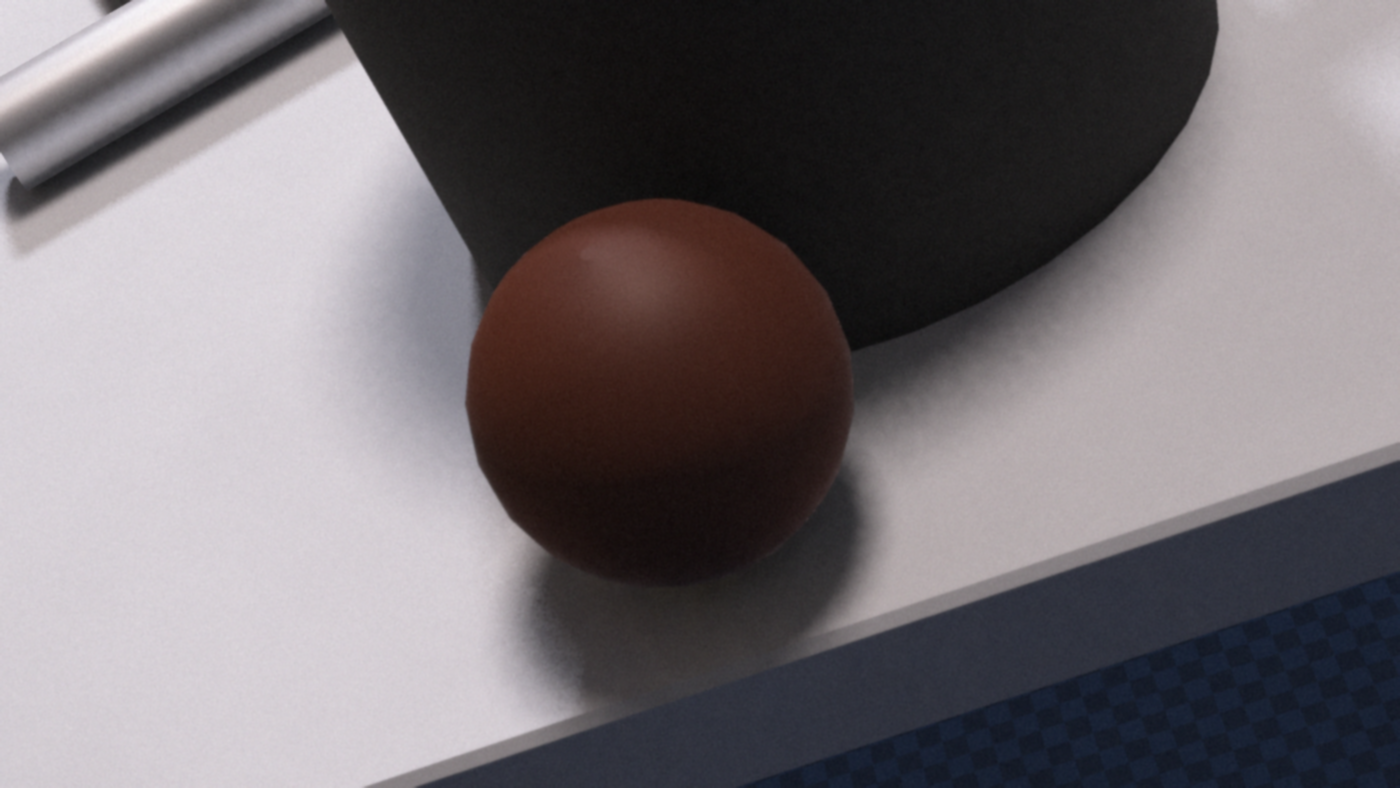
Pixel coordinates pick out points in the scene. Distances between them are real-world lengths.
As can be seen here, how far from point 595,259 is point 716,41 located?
4.5 centimetres

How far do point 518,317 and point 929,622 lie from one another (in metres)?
0.087

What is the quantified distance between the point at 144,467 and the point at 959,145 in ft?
0.615

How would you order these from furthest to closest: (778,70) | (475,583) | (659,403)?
(475,583) → (778,70) → (659,403)

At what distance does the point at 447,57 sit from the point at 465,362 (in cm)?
8.6

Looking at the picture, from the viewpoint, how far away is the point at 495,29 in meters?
0.457

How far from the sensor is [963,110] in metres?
0.470

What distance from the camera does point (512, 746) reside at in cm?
45.9

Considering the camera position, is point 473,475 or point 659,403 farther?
point 473,475

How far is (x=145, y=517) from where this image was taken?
53.7 cm

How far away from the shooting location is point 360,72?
630mm

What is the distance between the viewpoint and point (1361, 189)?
484mm

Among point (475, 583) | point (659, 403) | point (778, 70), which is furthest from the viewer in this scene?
point (475, 583)

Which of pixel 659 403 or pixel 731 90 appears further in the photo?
pixel 731 90

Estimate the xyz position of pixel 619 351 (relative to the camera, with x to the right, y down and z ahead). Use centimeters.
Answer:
(-1.3, -0.7, 42.5)

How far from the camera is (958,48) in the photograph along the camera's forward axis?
18.18 inches

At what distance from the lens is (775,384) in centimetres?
43.0

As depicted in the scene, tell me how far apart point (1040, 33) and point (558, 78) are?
86 mm

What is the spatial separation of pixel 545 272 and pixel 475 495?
8.2cm

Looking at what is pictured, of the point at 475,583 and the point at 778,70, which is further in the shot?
the point at 475,583

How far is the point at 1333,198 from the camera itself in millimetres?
484

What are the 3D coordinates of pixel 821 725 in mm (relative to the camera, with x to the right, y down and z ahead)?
(21, 58, 463)

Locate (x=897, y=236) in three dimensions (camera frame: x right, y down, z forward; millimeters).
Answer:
(36, -29, 482)
